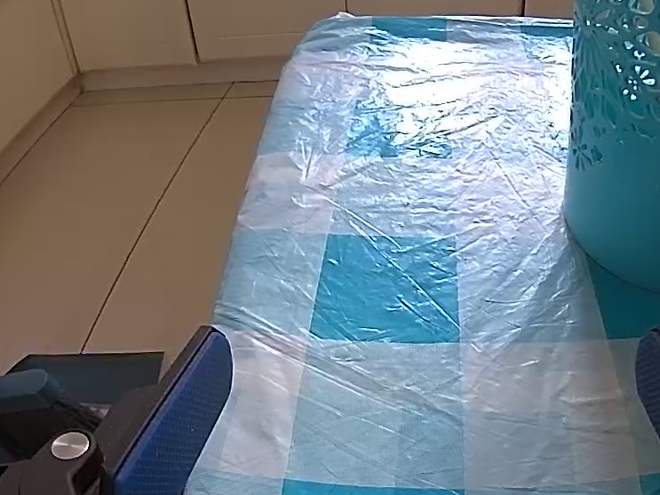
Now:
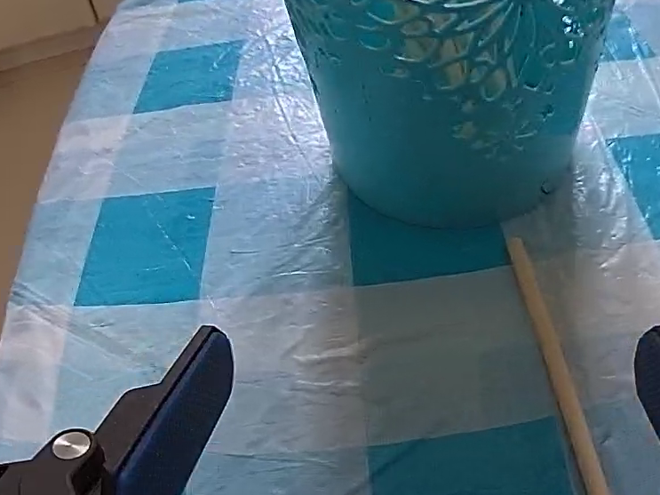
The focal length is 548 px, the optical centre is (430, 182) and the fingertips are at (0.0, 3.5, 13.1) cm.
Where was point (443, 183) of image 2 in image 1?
out of view
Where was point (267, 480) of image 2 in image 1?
out of view
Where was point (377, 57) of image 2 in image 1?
out of view
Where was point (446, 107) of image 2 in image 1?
out of view
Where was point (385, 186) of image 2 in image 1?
[637, 253]
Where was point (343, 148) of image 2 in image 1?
[593, 217]
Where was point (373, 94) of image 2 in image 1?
out of view
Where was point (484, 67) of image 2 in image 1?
out of view
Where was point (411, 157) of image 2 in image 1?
out of view
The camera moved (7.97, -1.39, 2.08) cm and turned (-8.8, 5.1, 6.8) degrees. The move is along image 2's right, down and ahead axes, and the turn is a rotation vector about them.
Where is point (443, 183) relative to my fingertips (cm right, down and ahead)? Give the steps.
Match in image 1: out of view, so can't triangulate
Depth ≈ 18.0 cm
Right of the camera = (x - centre x) × depth / focal length = (443 - 430) × 18.0 / 548 = 0.4 cm
Down from the camera = (y - centre y) × depth / focal length = (183 - 182) × 18.0 / 548 = 0.0 cm
Offset = (right, down, depth) - fingertips = (0.4, 0.0, 18.0) - (0.0, 3.5, 13.1) = (0.4, -3.5, 4.9) cm
Would the fingertips close on that exact spot? no
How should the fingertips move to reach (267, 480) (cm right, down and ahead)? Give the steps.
Match in image 1: out of view, so can't triangulate
Depth ≈ 13.6 cm
Right of the camera ≈ -4.7 cm
Down from the camera ≈ 8.6 cm
Offset = (right, down, depth) - fingertips = (-4.7, 8.6, 13.6) - (0.0, 3.5, 13.1) = (-4.7, 5.1, 0.5) cm
Would the fingertips close on that exact spot? no
